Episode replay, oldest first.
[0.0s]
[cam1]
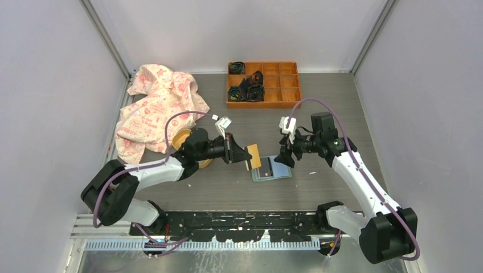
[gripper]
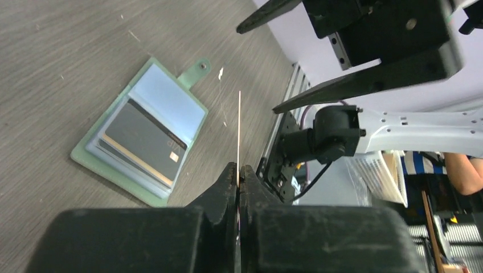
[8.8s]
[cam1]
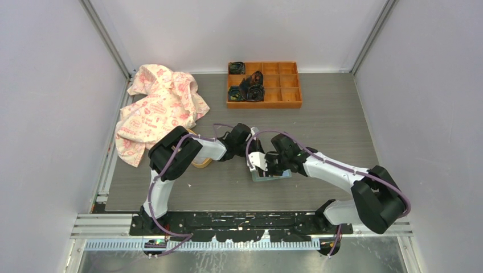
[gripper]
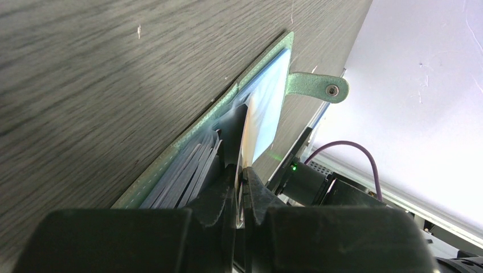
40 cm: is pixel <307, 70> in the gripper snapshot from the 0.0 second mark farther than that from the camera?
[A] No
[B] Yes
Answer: B
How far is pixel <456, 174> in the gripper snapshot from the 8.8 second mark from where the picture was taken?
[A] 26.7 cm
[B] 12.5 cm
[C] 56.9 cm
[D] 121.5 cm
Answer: C
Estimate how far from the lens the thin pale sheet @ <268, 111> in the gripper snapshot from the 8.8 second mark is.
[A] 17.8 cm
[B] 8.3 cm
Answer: A
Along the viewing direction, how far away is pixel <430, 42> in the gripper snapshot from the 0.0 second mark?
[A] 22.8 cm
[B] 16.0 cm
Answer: B
